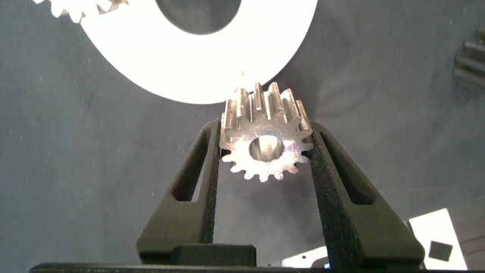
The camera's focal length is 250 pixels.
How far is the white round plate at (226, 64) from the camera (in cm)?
15.8
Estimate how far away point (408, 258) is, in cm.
6.2
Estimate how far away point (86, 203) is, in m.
0.226
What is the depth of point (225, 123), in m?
0.106
